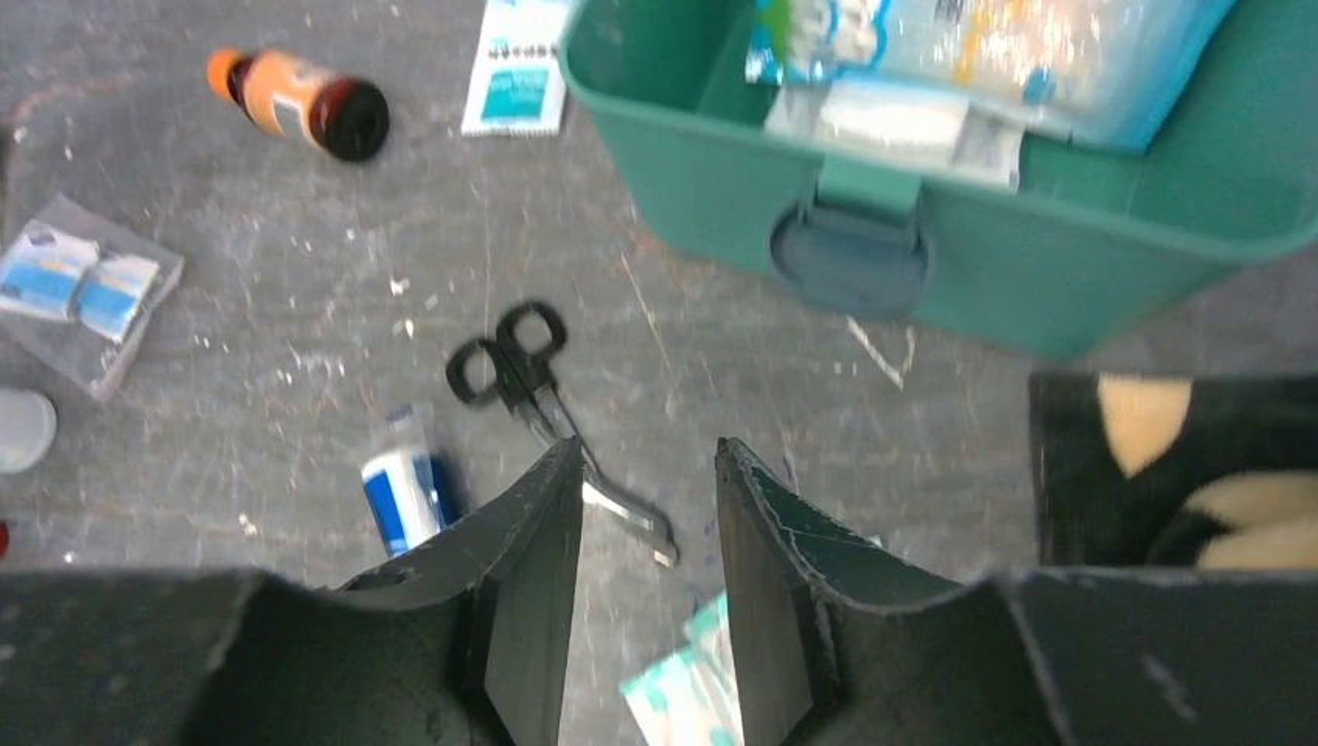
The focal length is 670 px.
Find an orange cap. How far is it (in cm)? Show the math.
Position in the image: (226, 55)
Opposite edges: (219, 97), (227, 48)
Size in the image = √((227 − 219)² + (97 − 48)²) = 50 px
Physical size ≈ 2.7 cm
Depth = focal length × physical size ÷ size in the image = 670 × 2.7 ÷ 50 = 36.2 cm
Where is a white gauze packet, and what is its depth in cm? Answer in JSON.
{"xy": [519, 89], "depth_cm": 36.2}
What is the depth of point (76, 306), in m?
0.382
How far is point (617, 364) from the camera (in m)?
0.318
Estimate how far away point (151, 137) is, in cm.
41.4
